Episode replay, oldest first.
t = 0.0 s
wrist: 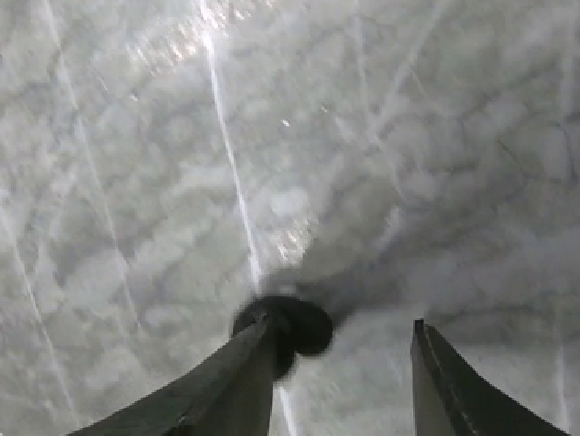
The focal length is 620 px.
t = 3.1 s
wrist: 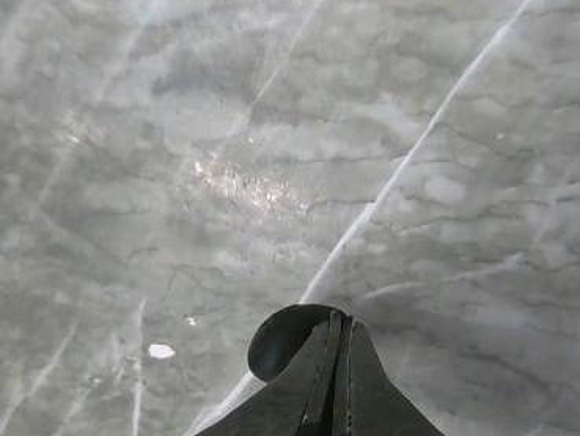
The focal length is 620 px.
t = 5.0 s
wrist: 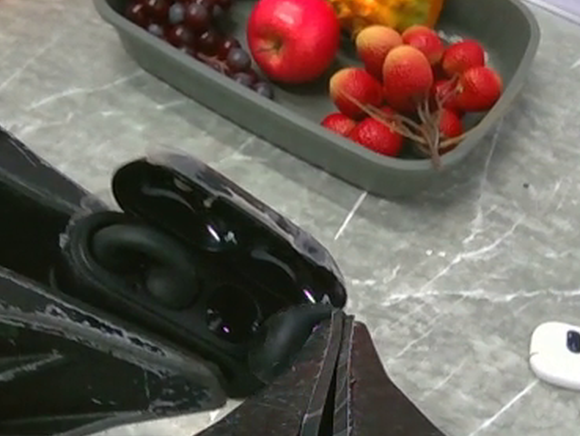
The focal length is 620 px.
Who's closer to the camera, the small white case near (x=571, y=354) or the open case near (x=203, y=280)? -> The open case.
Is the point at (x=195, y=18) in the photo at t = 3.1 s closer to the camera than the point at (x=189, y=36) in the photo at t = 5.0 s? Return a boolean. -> True
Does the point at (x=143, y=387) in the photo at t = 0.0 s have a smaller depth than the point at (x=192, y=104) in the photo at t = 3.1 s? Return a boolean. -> False
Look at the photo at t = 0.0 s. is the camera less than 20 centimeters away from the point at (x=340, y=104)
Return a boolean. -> True
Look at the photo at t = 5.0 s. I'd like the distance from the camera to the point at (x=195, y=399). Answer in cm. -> 15.0 centimeters.
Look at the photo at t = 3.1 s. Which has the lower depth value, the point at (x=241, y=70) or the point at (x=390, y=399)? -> The point at (x=390, y=399).
